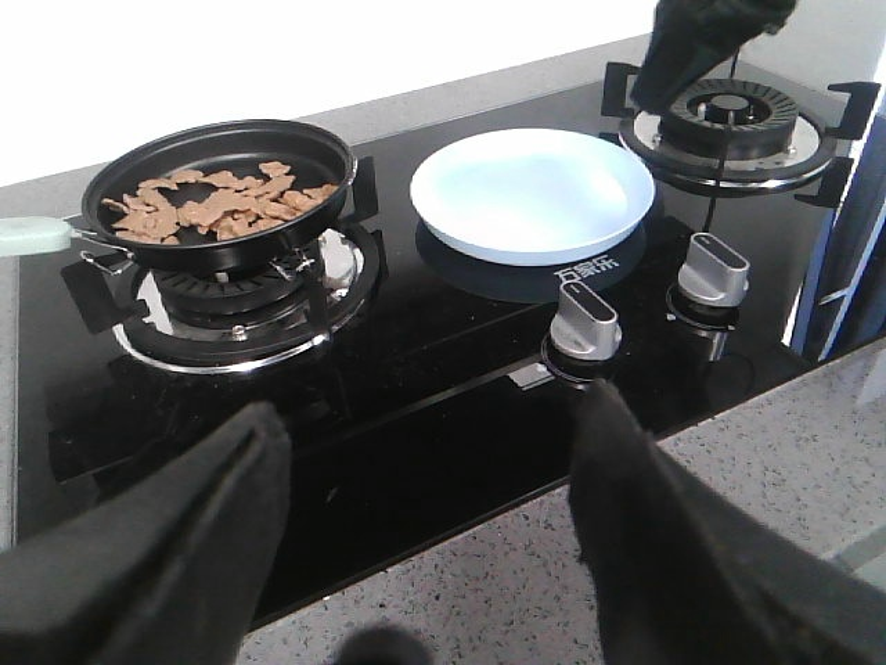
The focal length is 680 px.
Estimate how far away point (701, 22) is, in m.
0.38
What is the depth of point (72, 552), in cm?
7.0
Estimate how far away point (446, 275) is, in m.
0.48
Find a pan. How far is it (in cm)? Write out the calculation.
Location: (512, 197)
Edge pixels: (411, 196), (654, 196)
Size in pixels = 654 - 411 = 243 px
Physical size ≈ 18.0 cm
Distance = focal length · physical size / size in pixels = 680 · 18.0 / 243 = 50.4 cm
